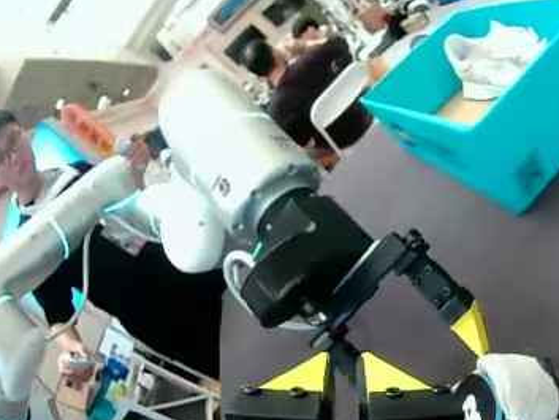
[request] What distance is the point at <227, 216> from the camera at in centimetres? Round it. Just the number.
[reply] 27
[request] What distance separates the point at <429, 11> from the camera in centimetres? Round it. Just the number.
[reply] 373
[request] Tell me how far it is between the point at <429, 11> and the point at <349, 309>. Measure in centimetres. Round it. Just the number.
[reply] 492
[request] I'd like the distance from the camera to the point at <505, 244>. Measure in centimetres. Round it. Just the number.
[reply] 32
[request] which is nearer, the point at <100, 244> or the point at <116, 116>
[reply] point at <100, 244>
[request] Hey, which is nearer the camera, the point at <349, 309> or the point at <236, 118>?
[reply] point at <349, 309>
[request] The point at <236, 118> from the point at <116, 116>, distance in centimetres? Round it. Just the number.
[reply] 683
